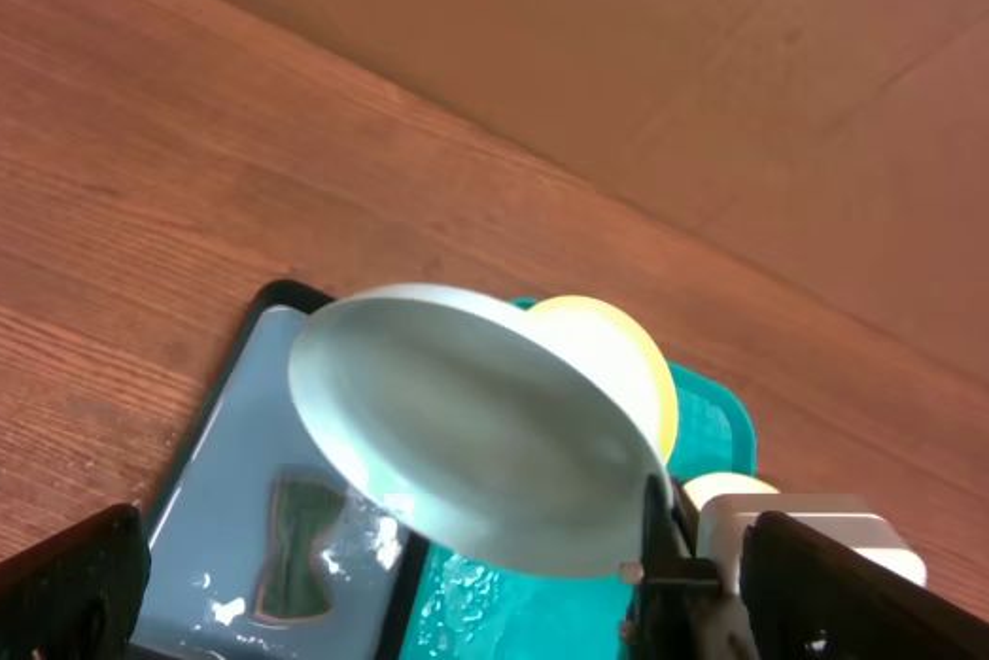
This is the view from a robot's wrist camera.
Query: Distance of the light blue plate at (464, 424) from the gripper fingertips?
Result: 210 millimetres.
